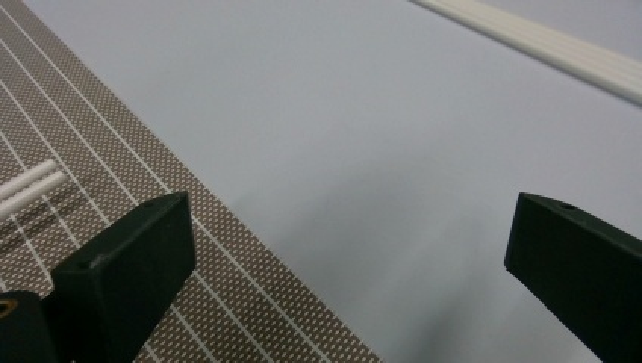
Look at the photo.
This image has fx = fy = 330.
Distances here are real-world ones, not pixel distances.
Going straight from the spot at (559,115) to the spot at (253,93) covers sixteen centimetres.
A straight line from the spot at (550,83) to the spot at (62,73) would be twenty-seven centimetres long.
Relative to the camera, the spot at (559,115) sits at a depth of sixteen centimetres.
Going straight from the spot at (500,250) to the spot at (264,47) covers sixteen centimetres.
